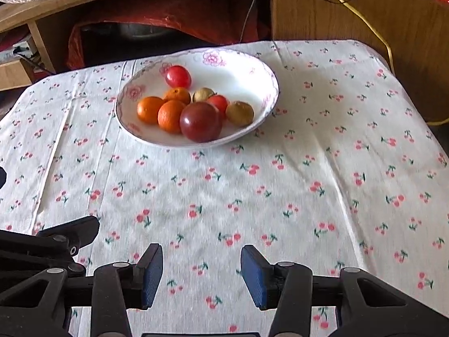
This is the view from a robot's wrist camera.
Prompt: which way does the wooden TV stand near 445,48 need to move to get to the red tomato near 177,75? left or right?
Response: Left

Prompt: Where the wooden TV stand near 445,48 is the reference, is the large dark red fruit near 199,118 right or left of it in the photo?
Response: Left

Prompt: Is the large dark red fruit near 199,118 more than 7 centimetres wide from edge to edge?
Response: No

Prompt: Which way does the wooden TV stand near 445,48 have to go in the picture to reach the large dark red fruit near 199,118? Up or down?
Response: Down

Prompt: To get the flowered plate near 238,75 over to the wooden TV stand near 445,48, would it have to go right or left in the image?
Response: Right

